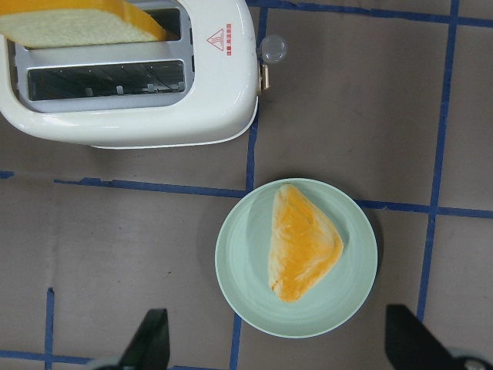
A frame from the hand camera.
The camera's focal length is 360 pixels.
**Is the green plate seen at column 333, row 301 inside 0.17 m of the manipulator's finger tips?**
No.

**How far the fingers are from the toaster in m?**
0.202 m.

